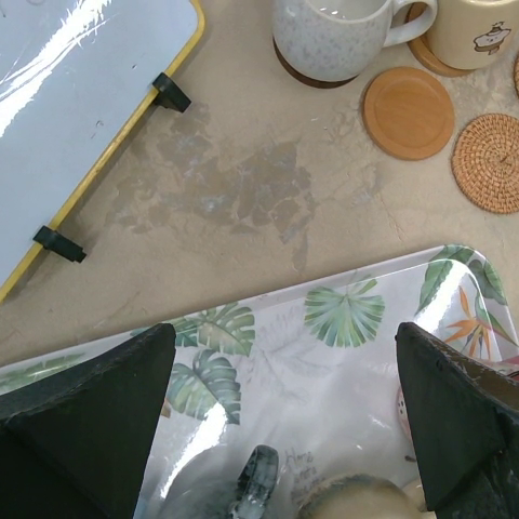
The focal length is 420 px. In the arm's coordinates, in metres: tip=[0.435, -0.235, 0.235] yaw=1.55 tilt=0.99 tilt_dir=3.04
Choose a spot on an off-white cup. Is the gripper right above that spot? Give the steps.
Off-white cup: pixel (471, 31)
Spot straight below the gripper: (263, 330)
Offset right in the picture: about 0.170 m
Offset up in the picture: about 0.254 m
Picture right, in the arm's axes = (cos(yaw), sin(yaw)) = (cos(1.55), sin(1.55)) = (0.021, 1.000)
Picture up, in the arm's axes = (-sin(yaw), cos(yaw)) = (-1.000, 0.021)
Move = offset right * picture right + offset up * picture up = 0.170 * (0.021, 1.000) + 0.254 * (-1.000, 0.021) = (-0.250, 0.175) m
Goal = tip + move = (0.435, -0.235) + (-0.250, 0.175) = (0.185, -0.060) m
Distance to move = sqrt((-0.250)^2 + 0.175^2) = 0.305 m
Lined up (within 0.02 m)? 0.305 >= 0.02, so no
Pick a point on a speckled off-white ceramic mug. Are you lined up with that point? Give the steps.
Speckled off-white ceramic mug: pixel (328, 38)
Spot straight below the gripper: (263, 330)
Offset right in the picture: about 0.040 m
Offset up in the picture: about 0.213 m
Picture right, in the arm's axes = (cos(yaw), sin(yaw)) = (cos(1.55), sin(1.55)) = (0.021, 1.000)
Picture up, in the arm's axes = (-sin(yaw), cos(yaw)) = (-1.000, 0.021)
Move = offset right * picture right + offset up * picture up = 0.040 * (0.021, 1.000) + 0.213 * (-1.000, 0.021) = (-0.212, 0.044) m
Goal = tip + move = (0.435, -0.235) + (-0.212, 0.044) = (0.223, -0.191) m
Distance to move = sqrt((-0.212)^2 + 0.044^2) = 0.217 m
Lined up (within 0.02 m)? 0.217 >= 0.02, so no
